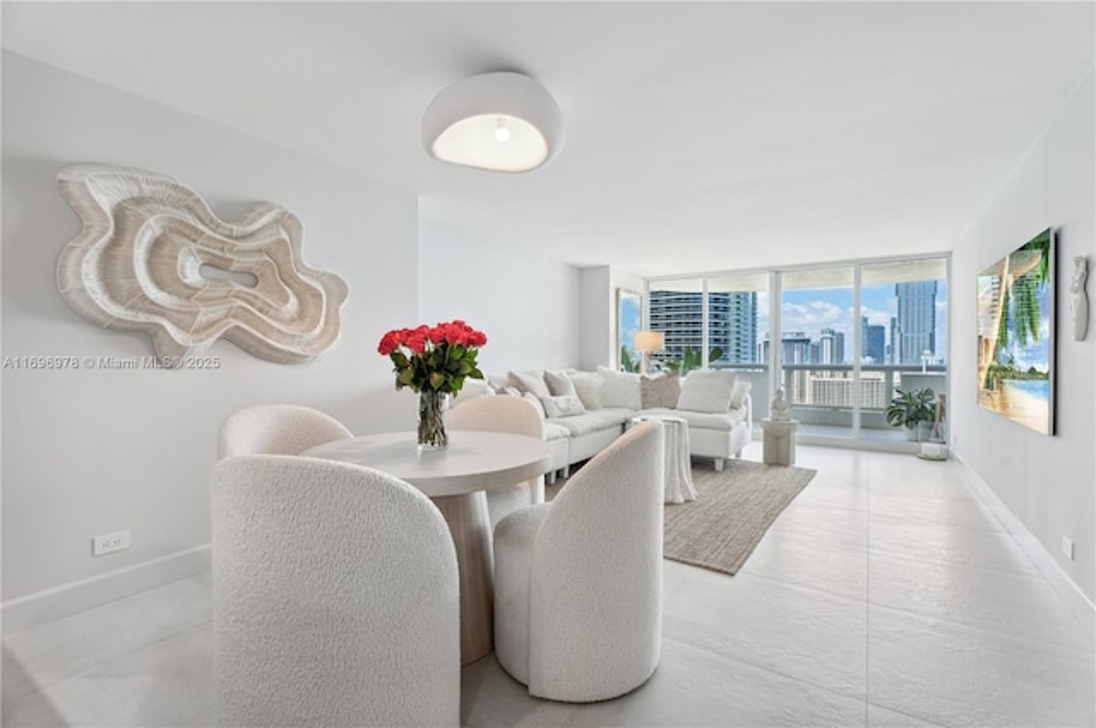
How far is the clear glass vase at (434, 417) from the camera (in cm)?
198.9
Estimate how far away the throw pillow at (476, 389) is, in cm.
429.5
